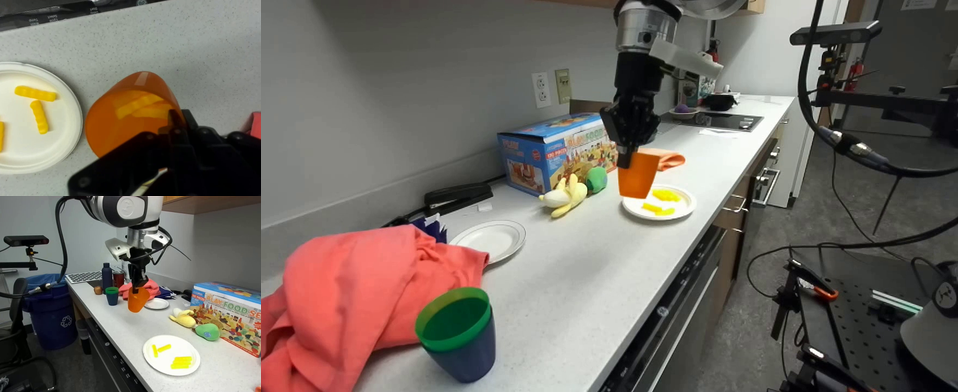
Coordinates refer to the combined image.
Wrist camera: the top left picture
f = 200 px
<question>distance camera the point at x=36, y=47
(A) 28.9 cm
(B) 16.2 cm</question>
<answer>(A) 28.9 cm</answer>
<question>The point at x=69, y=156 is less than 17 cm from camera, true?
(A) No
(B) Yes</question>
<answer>(A) No</answer>
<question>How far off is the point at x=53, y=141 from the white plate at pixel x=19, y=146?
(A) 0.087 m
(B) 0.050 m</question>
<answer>(B) 0.050 m</answer>
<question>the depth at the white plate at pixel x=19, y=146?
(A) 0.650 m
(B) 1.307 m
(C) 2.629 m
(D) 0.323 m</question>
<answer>(D) 0.323 m</answer>
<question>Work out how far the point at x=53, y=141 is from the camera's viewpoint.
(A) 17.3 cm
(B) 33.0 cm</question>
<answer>(B) 33.0 cm</answer>
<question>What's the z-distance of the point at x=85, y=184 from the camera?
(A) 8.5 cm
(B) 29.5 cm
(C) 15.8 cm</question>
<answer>(A) 8.5 cm</answer>
